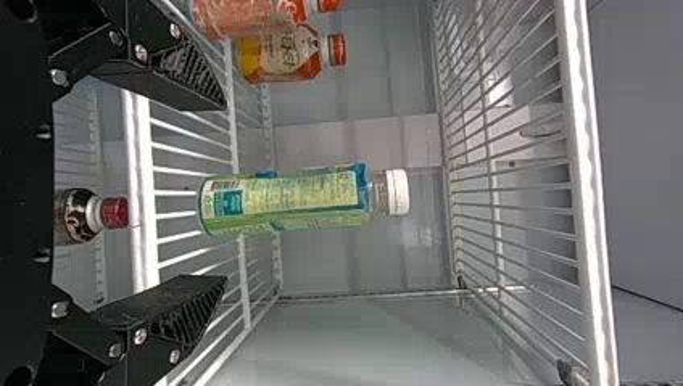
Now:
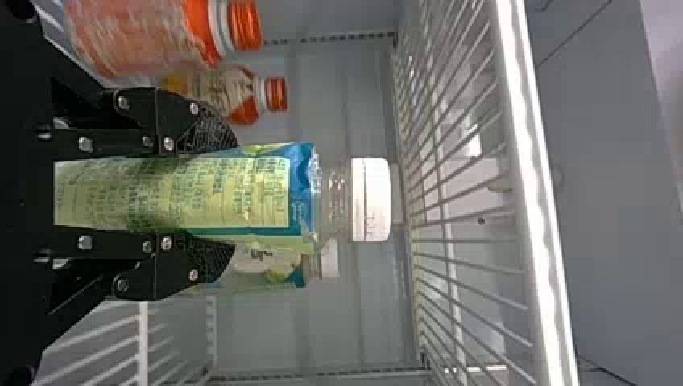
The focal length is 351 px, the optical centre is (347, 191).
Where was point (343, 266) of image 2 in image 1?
hidden
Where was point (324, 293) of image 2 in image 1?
[371, 227]
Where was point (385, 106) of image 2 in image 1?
[425, 58]
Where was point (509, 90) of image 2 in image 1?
[566, 45]
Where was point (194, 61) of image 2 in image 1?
[285, 22]
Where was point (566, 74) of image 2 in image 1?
[601, 24]
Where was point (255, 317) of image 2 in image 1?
[312, 248]
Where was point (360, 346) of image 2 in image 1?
[402, 272]
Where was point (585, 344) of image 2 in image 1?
hidden
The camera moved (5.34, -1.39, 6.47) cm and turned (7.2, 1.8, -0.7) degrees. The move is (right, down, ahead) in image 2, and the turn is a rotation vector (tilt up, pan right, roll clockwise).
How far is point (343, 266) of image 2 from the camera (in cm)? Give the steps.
Match in image 1: hidden, so can't triangulate
Depth ~ 50.2 cm
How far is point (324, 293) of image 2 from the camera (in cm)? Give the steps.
Match in image 1: (371, 227)
Lens distortion: small
Without the rotation = (371, 227) rotated by (-7.2, -1.8, 0.7) degrees = (360, 273)
Disparity in x = 360 - 324 = 36 px
Pixels from centre = 360 - 347 = 13 px
Depth = (focal length * move right - pixels from centre * move ahead) / disparity = (351 * 5.34 - 13 * 6.47) / 36 = (1874.34 - 84.11) / 36 = 1790.23 / 36 = 49.7 cm
